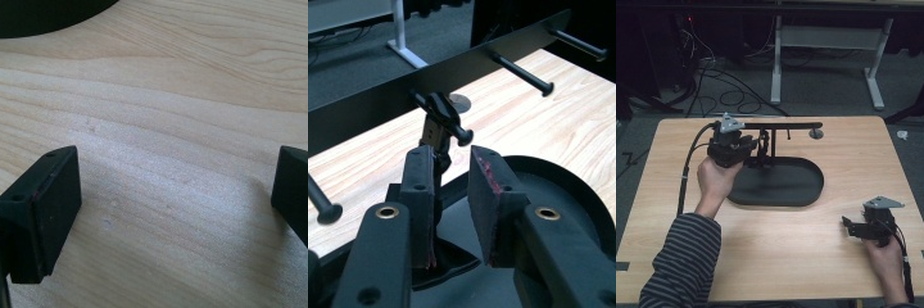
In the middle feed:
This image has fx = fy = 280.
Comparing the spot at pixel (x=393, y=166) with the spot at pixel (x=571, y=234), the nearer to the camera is the spot at pixel (x=571, y=234).
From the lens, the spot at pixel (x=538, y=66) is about 21 in away.
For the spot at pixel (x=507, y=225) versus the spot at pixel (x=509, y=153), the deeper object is the spot at pixel (x=509, y=153).
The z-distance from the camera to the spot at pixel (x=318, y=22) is 53 in.
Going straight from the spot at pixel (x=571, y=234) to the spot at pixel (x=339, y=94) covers 61 in.
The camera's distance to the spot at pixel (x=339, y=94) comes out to 56 in.
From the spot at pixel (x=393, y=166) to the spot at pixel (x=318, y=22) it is 55 in.
